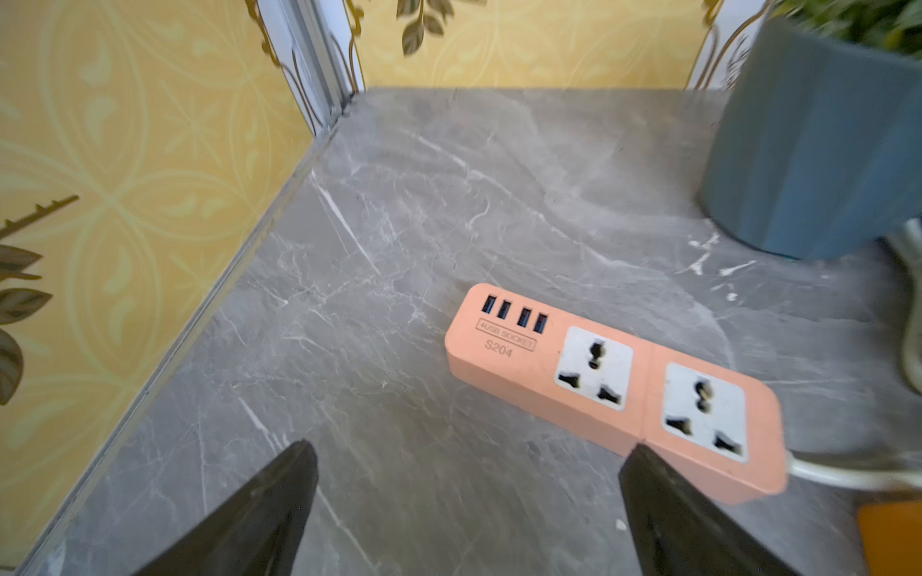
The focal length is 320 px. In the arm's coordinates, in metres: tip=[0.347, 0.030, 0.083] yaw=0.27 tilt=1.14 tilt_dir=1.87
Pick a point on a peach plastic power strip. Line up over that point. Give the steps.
Peach plastic power strip: at (603, 382)
Spot straight below the gripper: (475, 498)
Gap right in the picture ~ 0.066 m
Gap up in the picture ~ 0.042 m
Picture right, in the arm's axes = (cos(yaw), sin(yaw)) = (cos(0.27), sin(0.27)) = (0.964, 0.267)
Picture up, in the arm's axes = (-sin(yaw), cos(yaw)) = (-0.267, 0.964)
Move = gap right * picture right + gap up * picture up = 0.066 * (0.964, 0.267) + 0.042 * (-0.267, 0.964) = (0.052, 0.058) m
Goal = tip + move = (0.347, 0.030) + (0.052, 0.058) = (0.399, 0.088) m
Distance to move = sqrt(0.052**2 + 0.058**2) = 0.078 m
Lined up before moving (within 0.02 m)? 0.078 >= 0.02, so no
